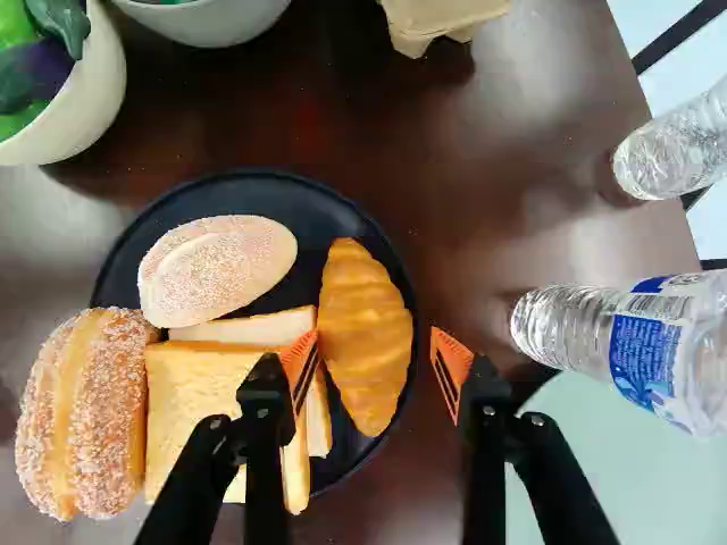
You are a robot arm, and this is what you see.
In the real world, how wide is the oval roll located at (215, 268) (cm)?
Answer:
Approximately 6.3 centimetres.
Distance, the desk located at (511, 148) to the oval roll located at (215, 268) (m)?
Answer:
Best guess: 0.247 metres.
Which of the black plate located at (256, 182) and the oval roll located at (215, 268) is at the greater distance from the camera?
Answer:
The black plate sits farther back.
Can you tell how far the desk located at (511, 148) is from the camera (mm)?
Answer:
The camera is 228 millimetres from the desk located at (511, 148).
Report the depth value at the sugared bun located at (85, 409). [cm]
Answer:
Its depth is about 15.1 centimetres.
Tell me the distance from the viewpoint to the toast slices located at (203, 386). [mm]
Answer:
Estimated at 180 millimetres.
